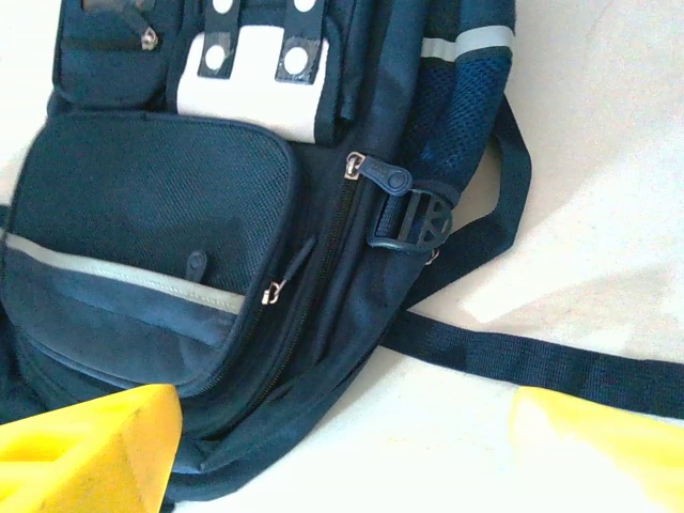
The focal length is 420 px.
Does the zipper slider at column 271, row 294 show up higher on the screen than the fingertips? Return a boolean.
true
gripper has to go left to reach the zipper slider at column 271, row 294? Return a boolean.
true
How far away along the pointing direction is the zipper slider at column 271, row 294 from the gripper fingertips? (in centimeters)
about 10.9 centimeters
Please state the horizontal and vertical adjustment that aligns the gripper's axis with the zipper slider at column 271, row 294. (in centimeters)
left by 3.6 centimeters / down by 3.8 centimeters
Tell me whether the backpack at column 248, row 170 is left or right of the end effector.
left
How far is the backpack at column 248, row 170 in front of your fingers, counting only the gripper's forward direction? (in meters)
about 0.149 meters
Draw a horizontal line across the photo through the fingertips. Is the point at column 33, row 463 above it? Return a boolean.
false
